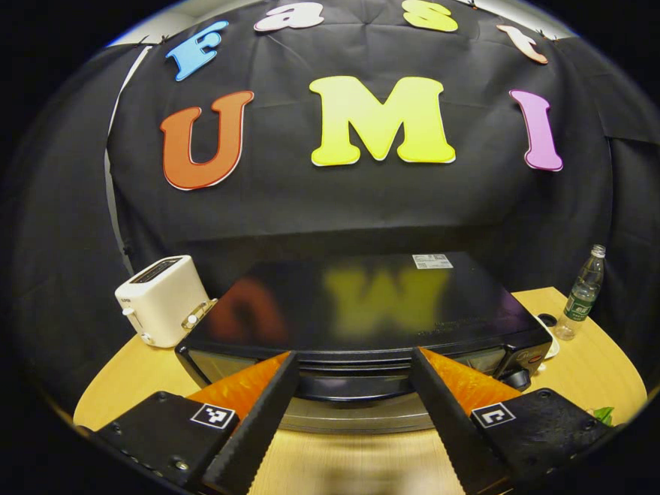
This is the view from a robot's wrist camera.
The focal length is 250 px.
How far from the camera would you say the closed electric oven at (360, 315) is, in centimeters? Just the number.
18.2

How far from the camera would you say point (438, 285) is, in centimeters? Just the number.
21.2

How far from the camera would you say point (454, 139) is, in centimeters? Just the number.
44.5

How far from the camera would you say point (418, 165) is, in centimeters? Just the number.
47.1

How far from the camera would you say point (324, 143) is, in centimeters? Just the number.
47.6

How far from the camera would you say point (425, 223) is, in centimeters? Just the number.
50.6

